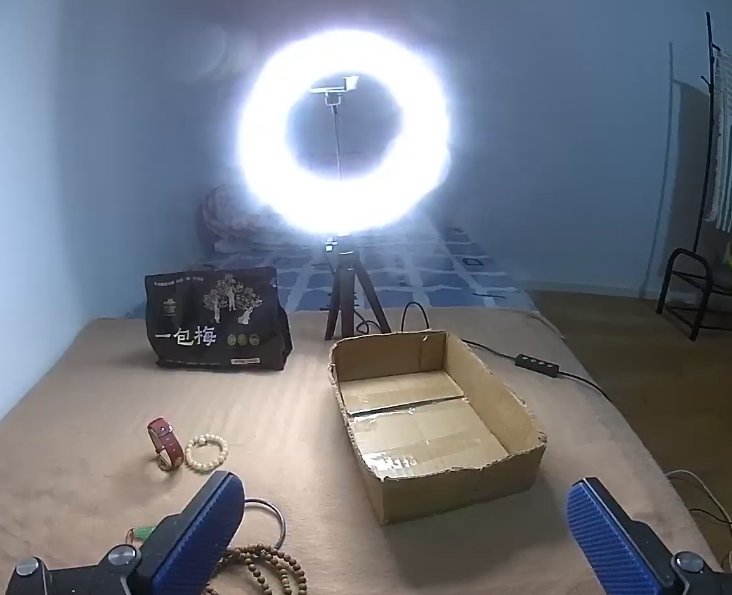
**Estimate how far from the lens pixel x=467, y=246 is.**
1.40 meters

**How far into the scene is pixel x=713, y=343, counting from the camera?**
1.33 meters

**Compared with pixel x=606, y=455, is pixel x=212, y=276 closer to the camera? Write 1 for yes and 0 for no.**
0

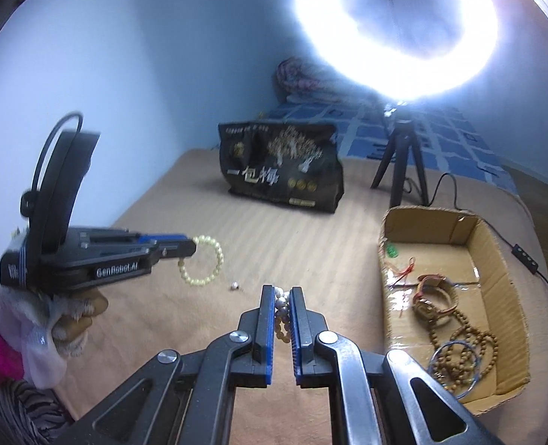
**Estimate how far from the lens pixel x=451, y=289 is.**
0.21 meters

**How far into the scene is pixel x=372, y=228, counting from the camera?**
0.35 meters

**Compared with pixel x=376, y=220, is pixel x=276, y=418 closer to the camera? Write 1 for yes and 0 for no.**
1

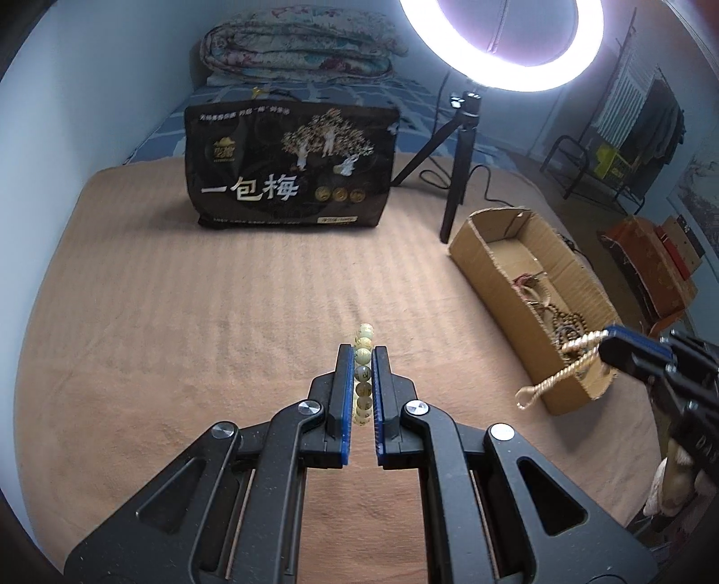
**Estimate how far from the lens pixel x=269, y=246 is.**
0.30 meters

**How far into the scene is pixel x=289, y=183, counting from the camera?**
0.29 meters

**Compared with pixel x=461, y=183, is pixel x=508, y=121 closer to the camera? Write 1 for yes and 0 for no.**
0

